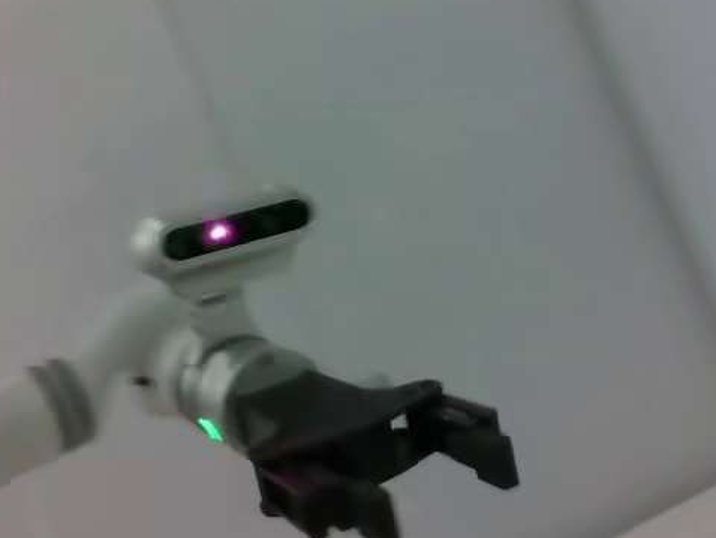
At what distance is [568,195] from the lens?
92.2 cm

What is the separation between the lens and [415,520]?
86.6 centimetres

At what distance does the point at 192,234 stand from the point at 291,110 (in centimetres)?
42.8

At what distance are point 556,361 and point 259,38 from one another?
43.6cm

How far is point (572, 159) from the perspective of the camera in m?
0.926

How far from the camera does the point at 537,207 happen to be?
3.004ft

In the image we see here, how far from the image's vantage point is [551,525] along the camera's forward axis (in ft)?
2.920

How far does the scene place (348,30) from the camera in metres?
0.908

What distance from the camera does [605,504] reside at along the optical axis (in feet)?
2.980

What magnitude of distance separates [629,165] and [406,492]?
40.0 centimetres

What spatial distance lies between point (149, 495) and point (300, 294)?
22.7 cm

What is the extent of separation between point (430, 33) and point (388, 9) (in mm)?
49

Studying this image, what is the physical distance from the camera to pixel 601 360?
35.90 inches

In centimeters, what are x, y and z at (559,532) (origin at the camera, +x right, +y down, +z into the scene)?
(19.5, 25.6, 89.2)

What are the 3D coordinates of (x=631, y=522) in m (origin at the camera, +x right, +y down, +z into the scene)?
(0.273, 0.253, 0.919)

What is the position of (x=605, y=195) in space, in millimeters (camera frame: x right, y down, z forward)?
(253, -75, 928)

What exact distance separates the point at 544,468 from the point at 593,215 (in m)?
0.258

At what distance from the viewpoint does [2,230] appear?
0.846 meters
